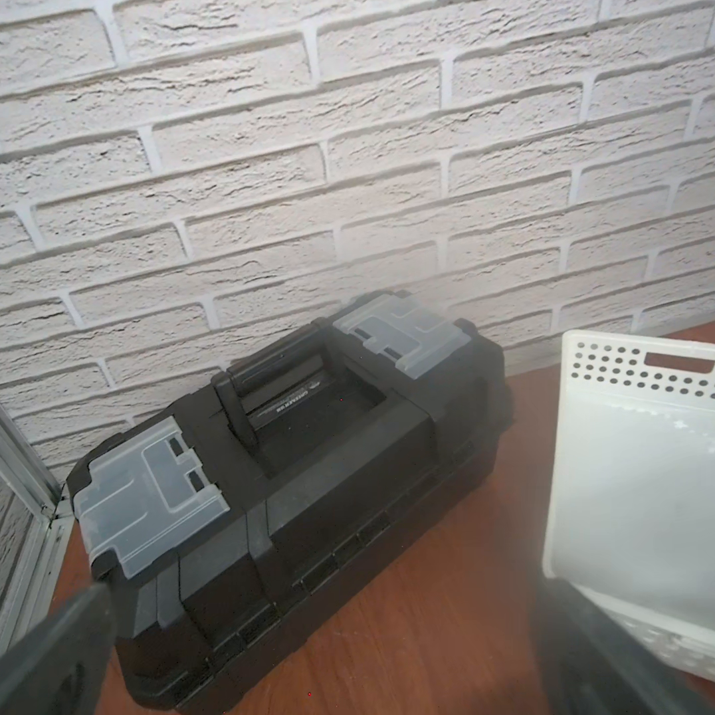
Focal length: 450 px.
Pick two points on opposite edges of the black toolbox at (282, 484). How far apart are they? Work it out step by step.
True span ≈ 24.5 cm
Endpoints: (198, 389), (368, 581)
Apparent span = √((368 - 198)² + (581 - 389)²) = 256 px
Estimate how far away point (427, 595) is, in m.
0.448
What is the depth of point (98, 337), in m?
0.552
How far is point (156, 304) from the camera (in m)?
0.545
